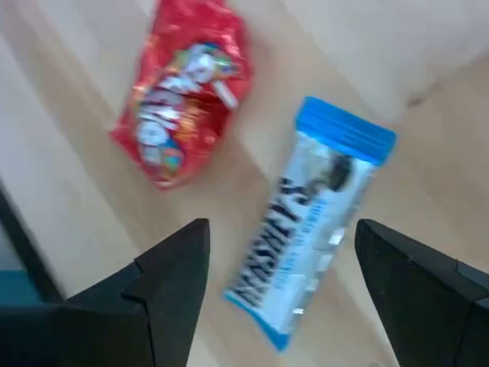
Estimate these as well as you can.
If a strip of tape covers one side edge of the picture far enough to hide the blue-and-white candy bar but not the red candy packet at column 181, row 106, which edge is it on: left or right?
right

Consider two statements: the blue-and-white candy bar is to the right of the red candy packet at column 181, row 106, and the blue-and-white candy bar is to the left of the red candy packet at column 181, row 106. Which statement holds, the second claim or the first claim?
the first claim

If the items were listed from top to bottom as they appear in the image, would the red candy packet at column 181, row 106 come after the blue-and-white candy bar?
no

